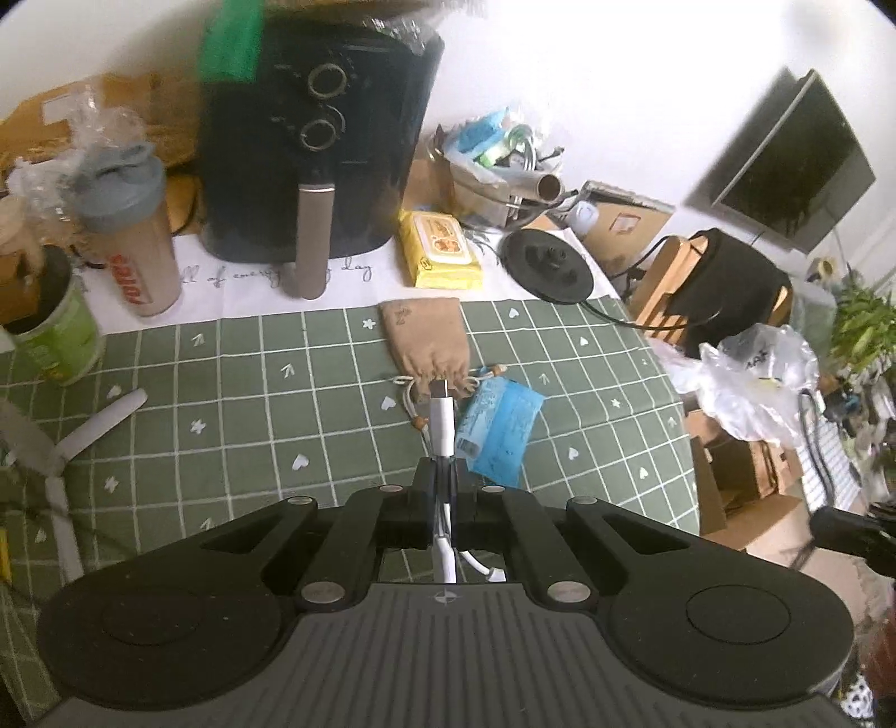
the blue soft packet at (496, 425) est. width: 7.3cm
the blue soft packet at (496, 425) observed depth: 42.3cm
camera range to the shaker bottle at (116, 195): 23.5cm
